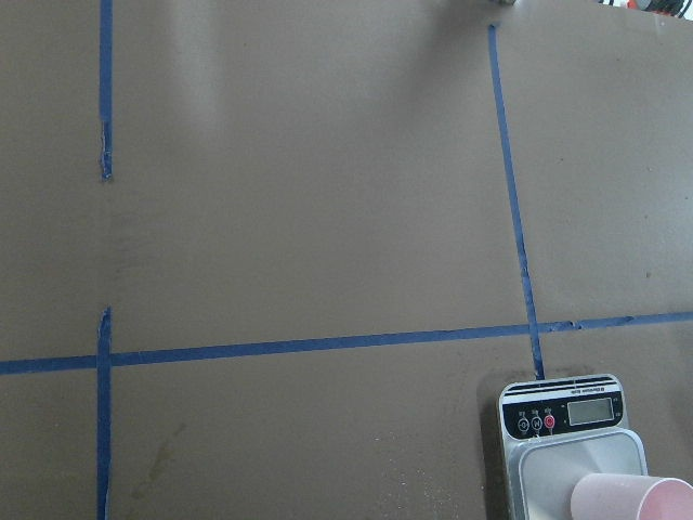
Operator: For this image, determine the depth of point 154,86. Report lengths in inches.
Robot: 17.5
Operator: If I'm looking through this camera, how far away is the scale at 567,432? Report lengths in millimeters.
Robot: 485
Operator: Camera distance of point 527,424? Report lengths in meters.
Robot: 0.474
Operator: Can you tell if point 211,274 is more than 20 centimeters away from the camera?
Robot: yes
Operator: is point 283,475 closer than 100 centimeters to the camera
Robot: yes
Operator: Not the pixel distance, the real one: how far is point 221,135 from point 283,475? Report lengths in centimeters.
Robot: 29.9
